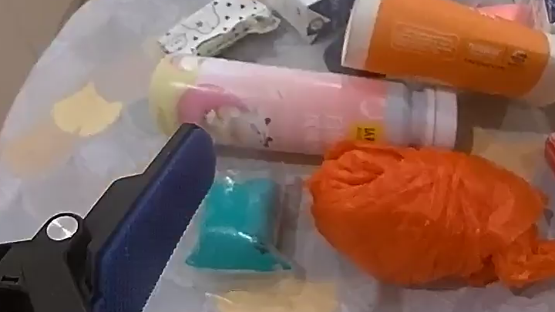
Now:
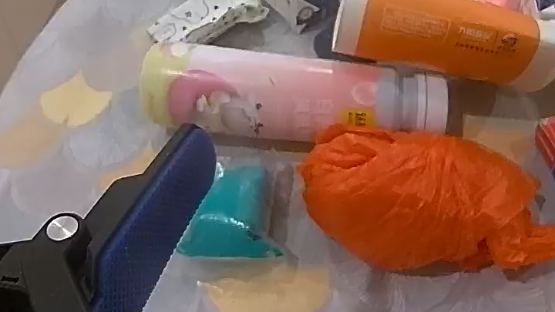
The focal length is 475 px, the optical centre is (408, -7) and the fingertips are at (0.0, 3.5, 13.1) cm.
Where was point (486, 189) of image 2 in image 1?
[493, 207]
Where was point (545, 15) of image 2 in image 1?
out of view
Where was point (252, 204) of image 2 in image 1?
[260, 218]
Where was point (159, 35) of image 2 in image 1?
[170, 45]
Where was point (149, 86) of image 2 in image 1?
[159, 99]
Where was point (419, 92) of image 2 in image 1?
[428, 106]
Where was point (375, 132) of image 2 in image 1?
[383, 148]
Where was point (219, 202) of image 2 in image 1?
[229, 215]
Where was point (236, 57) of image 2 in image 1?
[245, 71]
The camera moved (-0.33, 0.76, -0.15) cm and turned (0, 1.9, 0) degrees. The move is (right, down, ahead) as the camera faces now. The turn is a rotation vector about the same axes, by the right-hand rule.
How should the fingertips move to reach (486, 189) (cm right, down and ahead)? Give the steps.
Same point in image 1: (493, 207)
Lens distortion: too large to triangulate
Depth by eye ~ 18.7 cm
Right of the camera ~ 3.3 cm
Down from the camera ~ 8.3 cm
From the fingertips = (right, down, depth) - fingertips = (3.3, 8.3, 18.7) - (0.0, 3.5, 13.1) = (3.3, 4.8, 5.6) cm
If I closed now, would that point be between the fingertips? no
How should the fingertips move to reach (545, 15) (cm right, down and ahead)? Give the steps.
Same point in image 1: out of view, so can't triangulate
Depth by eye ~ 28.5 cm
Right of the camera ~ 8.5 cm
Down from the camera ~ 1.3 cm
From the fingertips = (right, down, depth) - fingertips = (8.5, 1.3, 28.5) - (0.0, 3.5, 13.1) = (8.5, -2.2, 15.4) cm
If I closed now, would that point be between the fingertips? no
